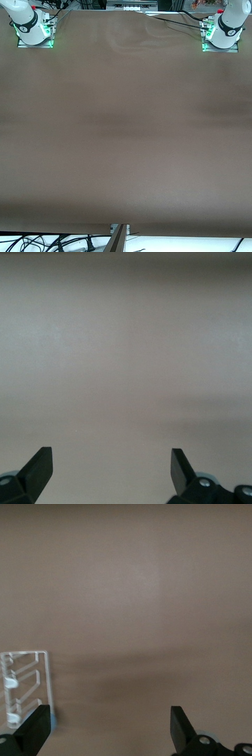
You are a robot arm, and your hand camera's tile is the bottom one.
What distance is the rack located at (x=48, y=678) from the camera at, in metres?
0.592
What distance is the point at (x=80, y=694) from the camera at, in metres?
0.596
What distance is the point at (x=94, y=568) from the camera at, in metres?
0.559
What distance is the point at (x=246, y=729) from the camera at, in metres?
0.590
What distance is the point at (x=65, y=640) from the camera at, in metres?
0.582
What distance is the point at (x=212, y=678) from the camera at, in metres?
0.579
